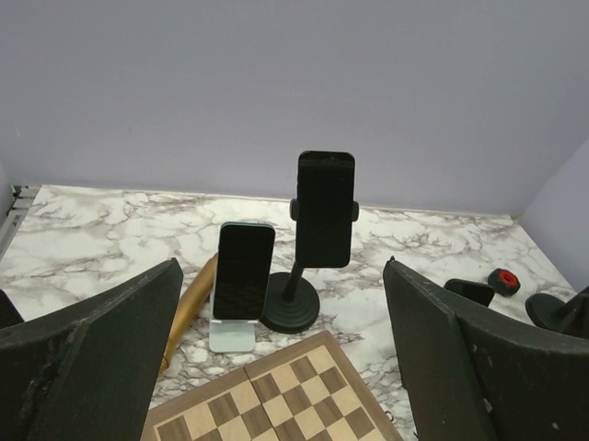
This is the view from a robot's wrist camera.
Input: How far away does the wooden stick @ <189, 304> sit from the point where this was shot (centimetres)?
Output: 51.6 centimetres.
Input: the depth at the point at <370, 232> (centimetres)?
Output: 78.0 centimetres.
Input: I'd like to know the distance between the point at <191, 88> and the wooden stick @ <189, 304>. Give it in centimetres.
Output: 35.2 centimetres.
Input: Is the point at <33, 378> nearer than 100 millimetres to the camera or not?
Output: Yes.
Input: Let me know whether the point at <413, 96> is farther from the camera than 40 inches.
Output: No.
